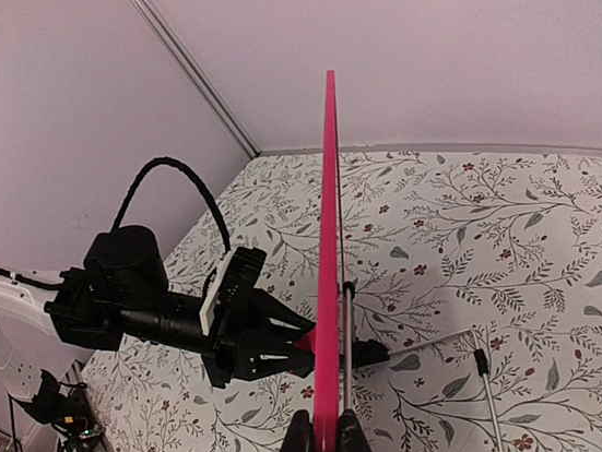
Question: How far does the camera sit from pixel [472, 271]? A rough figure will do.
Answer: About 39 cm

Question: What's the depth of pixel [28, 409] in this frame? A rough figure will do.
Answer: About 48 cm

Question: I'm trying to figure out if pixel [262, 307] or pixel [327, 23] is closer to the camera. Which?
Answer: Pixel [262, 307]

